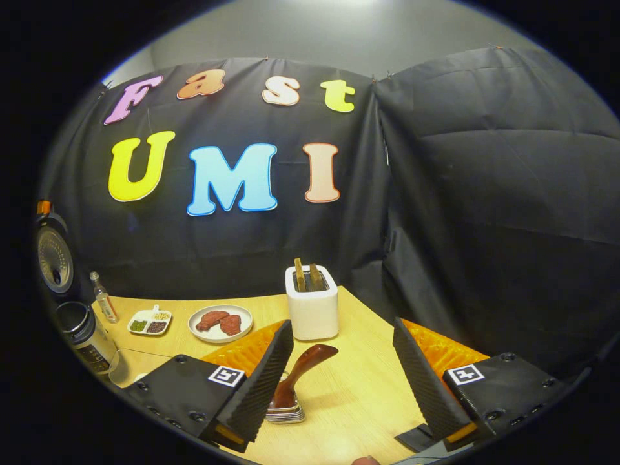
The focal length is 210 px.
how far away is the white chopstick holder at pixel (312, 311) from the camera in this shot
[millimeters]
=> 447
Given the surface at (421, 129) and the surface at (180, 312), return the one closer to the camera.
=> surface at (180, 312)
Range to the surface at (369, 115)? [millimeters]
=> 966
What distance is there between the white chopstick holder at pixel (312, 311) and the wooden table at pixel (367, 387)? [millimeters]
=> 233
Please determine how far apart the surface at (421, 129) and the surface at (351, 387) are. [millimeters]
=> 1074
